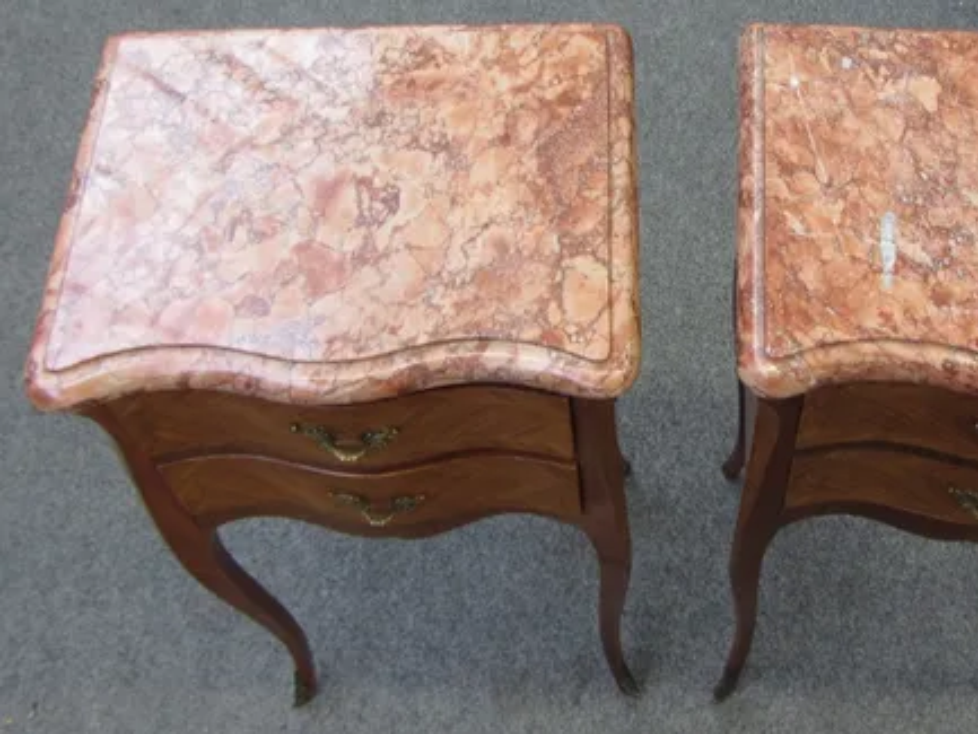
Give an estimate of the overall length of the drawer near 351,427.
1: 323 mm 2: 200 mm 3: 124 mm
1: 323 mm
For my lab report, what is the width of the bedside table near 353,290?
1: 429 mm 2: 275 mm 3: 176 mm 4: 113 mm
1: 429 mm
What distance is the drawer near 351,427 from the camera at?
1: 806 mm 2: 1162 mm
2: 1162 mm
